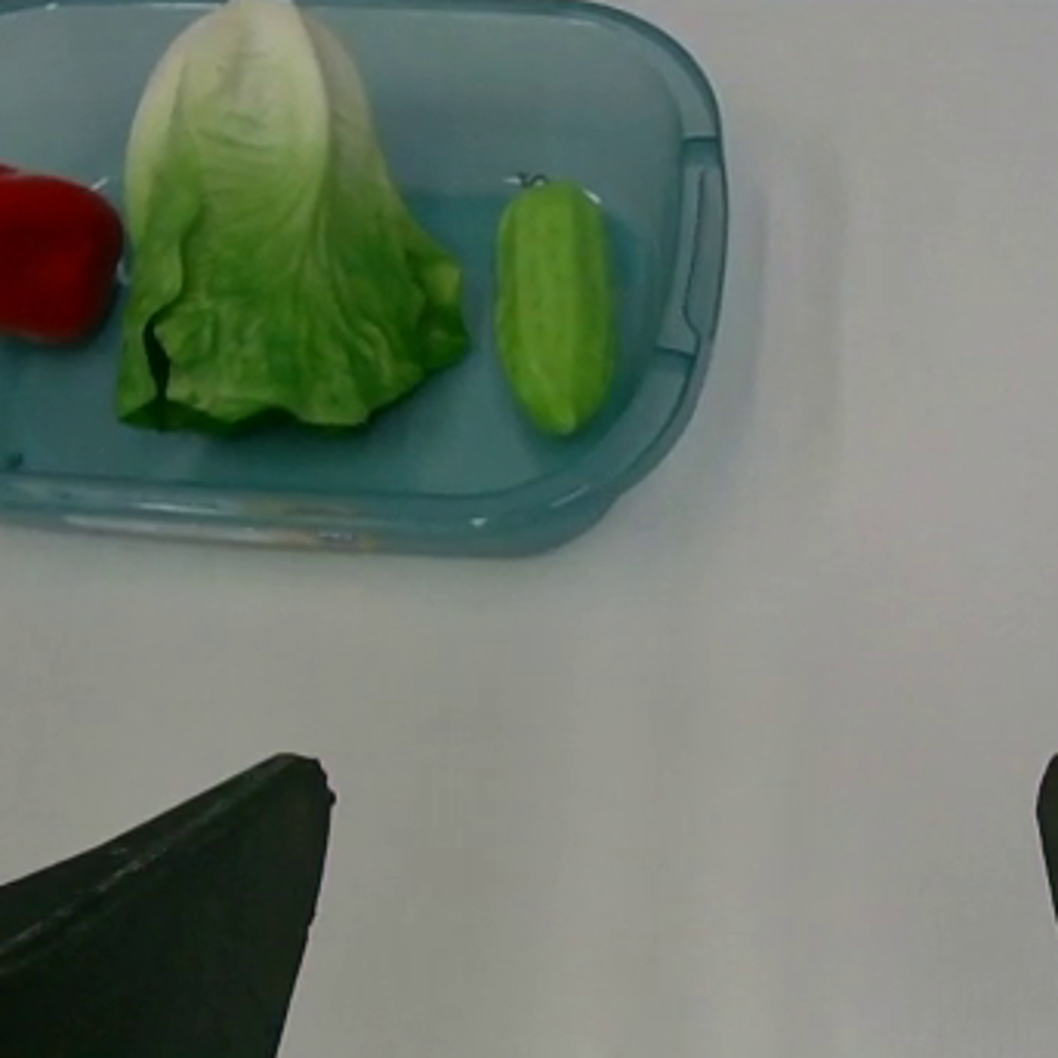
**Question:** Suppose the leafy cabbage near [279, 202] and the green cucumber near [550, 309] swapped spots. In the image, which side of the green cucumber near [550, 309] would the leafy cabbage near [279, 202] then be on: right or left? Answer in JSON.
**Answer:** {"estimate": "right"}

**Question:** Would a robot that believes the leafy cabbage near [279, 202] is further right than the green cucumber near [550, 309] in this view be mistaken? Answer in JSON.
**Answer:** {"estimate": "yes"}

